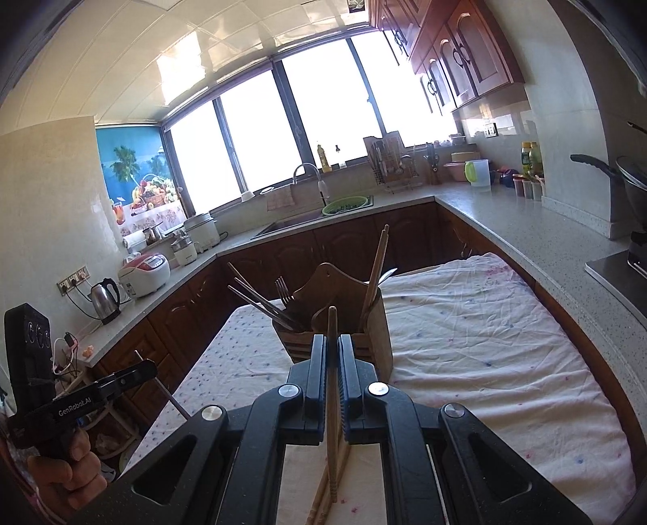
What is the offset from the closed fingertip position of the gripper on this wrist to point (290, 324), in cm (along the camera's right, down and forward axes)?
(-5.7, 3.2, 22.7)

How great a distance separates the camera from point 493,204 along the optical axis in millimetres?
792

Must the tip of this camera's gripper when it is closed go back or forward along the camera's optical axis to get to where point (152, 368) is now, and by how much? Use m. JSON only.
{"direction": "forward", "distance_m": 0.045}

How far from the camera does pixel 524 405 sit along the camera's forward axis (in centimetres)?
21.2

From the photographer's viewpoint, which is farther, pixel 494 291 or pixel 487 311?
pixel 494 291

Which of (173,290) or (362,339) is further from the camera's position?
(173,290)

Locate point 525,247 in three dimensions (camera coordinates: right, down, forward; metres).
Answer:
(0.460, -0.069, 0.445)

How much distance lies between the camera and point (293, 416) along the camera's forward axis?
0.070m

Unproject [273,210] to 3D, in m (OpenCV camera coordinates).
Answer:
(-0.449, -0.552, 1.963)

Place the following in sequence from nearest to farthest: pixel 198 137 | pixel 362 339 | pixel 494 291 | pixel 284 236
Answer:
pixel 362 339 < pixel 494 291 < pixel 284 236 < pixel 198 137

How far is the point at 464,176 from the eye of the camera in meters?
1.357

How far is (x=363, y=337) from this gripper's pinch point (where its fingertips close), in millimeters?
173

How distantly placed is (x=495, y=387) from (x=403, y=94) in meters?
2.113

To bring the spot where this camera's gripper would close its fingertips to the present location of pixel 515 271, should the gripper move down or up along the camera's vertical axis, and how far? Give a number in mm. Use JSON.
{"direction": "up", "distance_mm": 52}

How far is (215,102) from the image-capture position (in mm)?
1741

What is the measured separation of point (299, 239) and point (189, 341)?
0.878 m

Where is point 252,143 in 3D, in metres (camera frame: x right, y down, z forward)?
(-0.687, -1.198, 1.934)

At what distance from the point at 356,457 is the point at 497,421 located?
0.183m

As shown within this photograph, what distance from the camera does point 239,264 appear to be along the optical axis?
5.214 ft

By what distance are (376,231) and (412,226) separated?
20.4 centimetres

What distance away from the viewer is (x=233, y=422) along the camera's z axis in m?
0.063

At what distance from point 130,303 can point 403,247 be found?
1.670 metres

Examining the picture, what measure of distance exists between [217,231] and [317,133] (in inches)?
49.01

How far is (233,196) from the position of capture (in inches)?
84.89

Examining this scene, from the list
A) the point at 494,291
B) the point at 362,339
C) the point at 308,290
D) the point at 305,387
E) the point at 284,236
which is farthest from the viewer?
the point at 284,236

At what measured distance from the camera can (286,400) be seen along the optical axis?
0.072 meters
